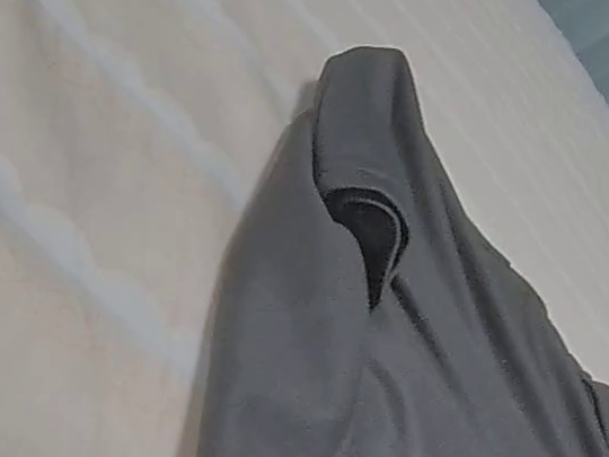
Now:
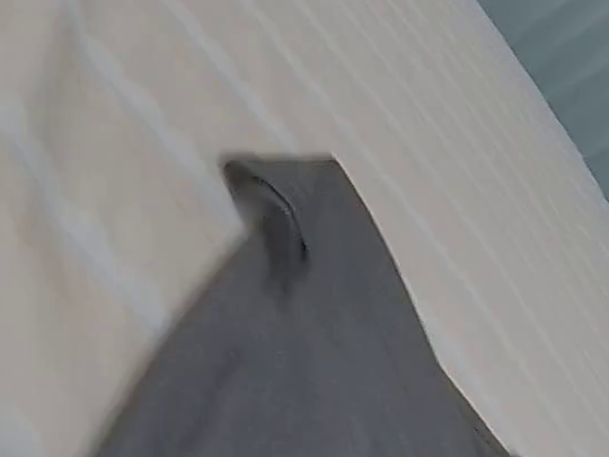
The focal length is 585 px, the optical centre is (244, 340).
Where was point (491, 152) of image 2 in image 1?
[472, 18]
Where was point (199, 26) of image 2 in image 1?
out of view
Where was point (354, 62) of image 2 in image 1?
out of view
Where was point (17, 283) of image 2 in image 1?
out of view
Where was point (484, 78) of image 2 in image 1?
out of view
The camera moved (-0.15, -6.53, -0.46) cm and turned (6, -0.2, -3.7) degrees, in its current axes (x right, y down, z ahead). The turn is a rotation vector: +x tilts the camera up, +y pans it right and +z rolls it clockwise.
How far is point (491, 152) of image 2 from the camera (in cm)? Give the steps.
In image 1: (472, 18)
Lens distortion: too large to triangulate
Depth by eye ≈ 59.7 cm
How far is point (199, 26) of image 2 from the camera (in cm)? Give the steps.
In image 1: out of view, so can't triangulate
Depth by eye ≈ 30.6 cm
